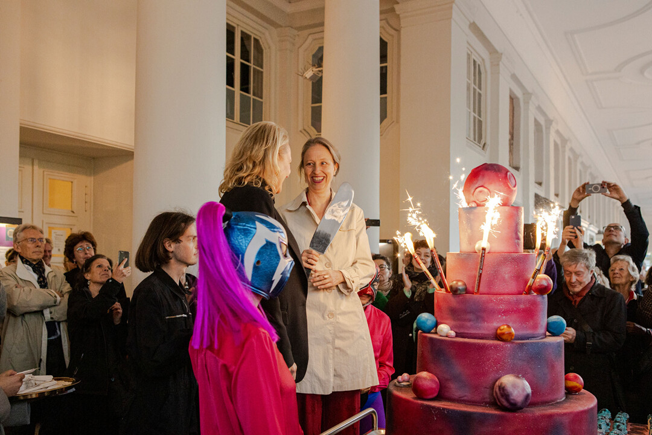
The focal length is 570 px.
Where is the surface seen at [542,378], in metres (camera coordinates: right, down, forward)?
(0.73, 0.55, 1.94)

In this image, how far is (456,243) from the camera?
903 centimetres

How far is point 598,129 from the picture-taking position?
22172 millimetres

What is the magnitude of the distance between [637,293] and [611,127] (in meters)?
18.4

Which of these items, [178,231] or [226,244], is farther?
[178,231]

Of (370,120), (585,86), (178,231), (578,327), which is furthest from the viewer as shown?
(585,86)

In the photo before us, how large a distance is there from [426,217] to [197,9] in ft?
18.8

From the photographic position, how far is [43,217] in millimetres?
6945

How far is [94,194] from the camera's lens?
7730mm

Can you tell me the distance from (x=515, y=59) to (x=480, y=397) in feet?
38.0

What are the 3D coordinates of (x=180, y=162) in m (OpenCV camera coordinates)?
(-0.96, -0.36, 3.78)

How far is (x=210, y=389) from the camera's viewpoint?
1.55m

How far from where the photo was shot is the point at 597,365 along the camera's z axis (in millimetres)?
3592

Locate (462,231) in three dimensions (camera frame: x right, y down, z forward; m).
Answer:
(0.52, 0.05, 2.20)

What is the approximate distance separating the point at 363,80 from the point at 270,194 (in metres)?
4.25

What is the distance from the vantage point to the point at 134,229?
3.85 metres

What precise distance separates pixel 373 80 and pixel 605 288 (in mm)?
3506

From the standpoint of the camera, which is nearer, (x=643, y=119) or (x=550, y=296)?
(x=550, y=296)

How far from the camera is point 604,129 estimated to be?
22.1m

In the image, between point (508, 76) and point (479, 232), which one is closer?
point (479, 232)

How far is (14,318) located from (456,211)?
6.80 meters

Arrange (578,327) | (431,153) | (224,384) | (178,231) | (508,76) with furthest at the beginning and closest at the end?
1. (508,76)
2. (431,153)
3. (578,327)
4. (178,231)
5. (224,384)

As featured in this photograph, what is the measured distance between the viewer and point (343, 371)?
8.67 ft
